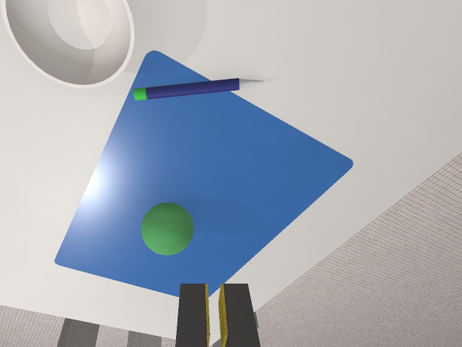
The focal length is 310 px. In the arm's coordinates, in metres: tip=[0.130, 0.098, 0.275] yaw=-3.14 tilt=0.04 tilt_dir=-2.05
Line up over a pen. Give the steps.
Pen: pixel (192, 88)
Where the gripper would land: (195, 85)
Offset right in the picture ~ -0.003 m
Offset up in the picture ~ -0.002 m
Picture right, in the arm's axes = (cos(yaw), sin(yaw)) = (cos(-3.14), sin(-3.14)) = (-1.000, -0.002)
Picture up, in the arm's axes = (-sin(yaw), cos(yaw)) = (0.002, -1.000)
Move = offset right * picture right + offset up * picture up = -0.003 * (-1.000, -0.002) + (-0.002) * (0.002, -1.000) = (0.003, 0.002) m
New position = tip + move = (0.130, 0.098) + (0.003, 0.002) = (0.133, 0.100) m
Length of the move = sqrt(0.003**2 + 0.002**2) = 0.004 m
Lined up already (within 0.02 m)? 0.004 < 0.02, so yes
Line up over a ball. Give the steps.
Ball: pixel (167, 228)
Where the gripper would land: (195, 85)
Offset right in the picture ~ -0.030 m
Offset up in the picture ~ -0.146 m
Picture right, in the arm's axes = (cos(yaw), sin(yaw)) = (cos(-3.14), sin(-3.14)) = (-1.000, -0.002)
Picture up, in the arm's axes = (-sin(yaw), cos(yaw)) = (0.002, -1.000)
Move = offset right * picture right + offset up * picture up = -0.030 * (-1.000, -0.002) + (-0.146) * (0.002, -1.000) = (0.030, 0.146) m
New position = tip + move = (0.130, 0.098) + (0.030, 0.146) = (0.160, 0.244) m
Length of the move = sqrt(0.030**2 + 0.146**2) = 0.149 m
Lined up already (within 0.02 m)? 0.149 >= 0.02, so no
